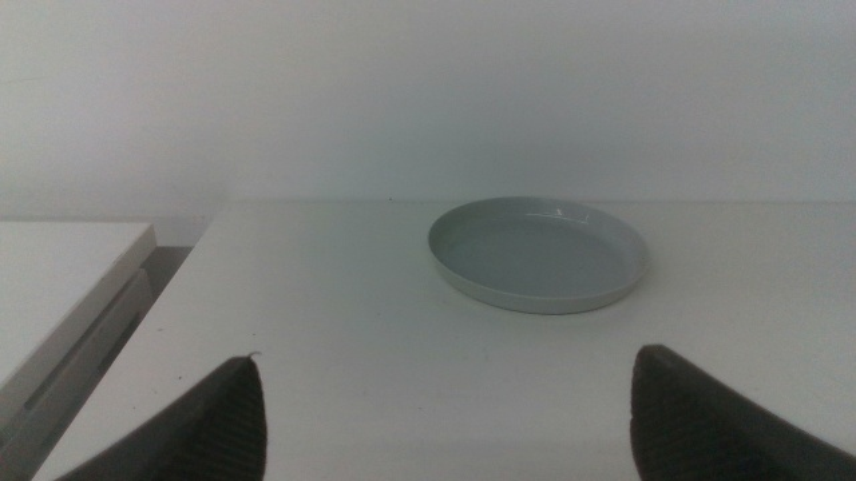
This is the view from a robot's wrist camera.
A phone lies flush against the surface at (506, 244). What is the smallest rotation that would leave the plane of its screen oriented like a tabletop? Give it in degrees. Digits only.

1

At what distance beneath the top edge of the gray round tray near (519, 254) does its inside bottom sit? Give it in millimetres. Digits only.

17

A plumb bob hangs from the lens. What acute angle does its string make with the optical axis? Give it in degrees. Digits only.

63

